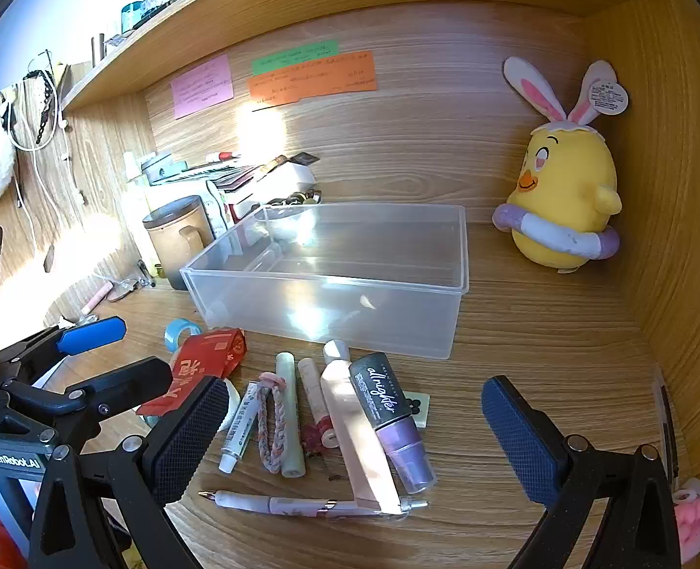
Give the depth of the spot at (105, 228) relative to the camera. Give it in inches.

16.1 in

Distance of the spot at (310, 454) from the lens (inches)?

6.9 in

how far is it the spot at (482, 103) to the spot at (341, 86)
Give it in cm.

20.1 cm

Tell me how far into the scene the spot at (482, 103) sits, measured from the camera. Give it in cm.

33.1 cm

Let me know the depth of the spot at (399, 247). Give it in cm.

35.4 cm

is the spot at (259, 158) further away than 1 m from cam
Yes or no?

no

